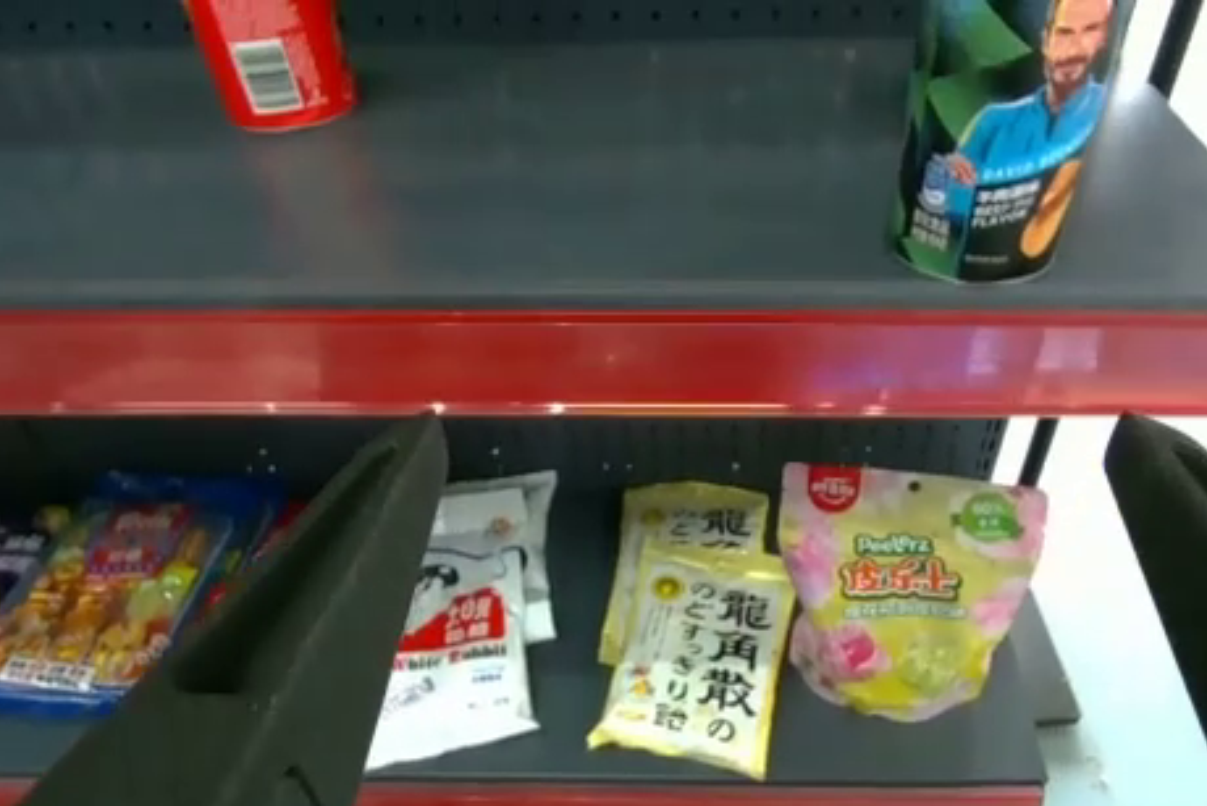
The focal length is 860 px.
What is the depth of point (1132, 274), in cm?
32.1
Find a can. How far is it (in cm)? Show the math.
Position in the image: (1014, 64)
Opposite edges: (909, 107), (1085, 151)
Size in the image = √((1085 - 909)² + (151 - 107)²) = 181 px
Physical size ≈ 6.0 cm
Distance from the camera = focal length × physical size / size in the image = 860 × 6.0 / 181 = 28.5 cm
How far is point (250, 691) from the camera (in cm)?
7.7
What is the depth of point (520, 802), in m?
0.63
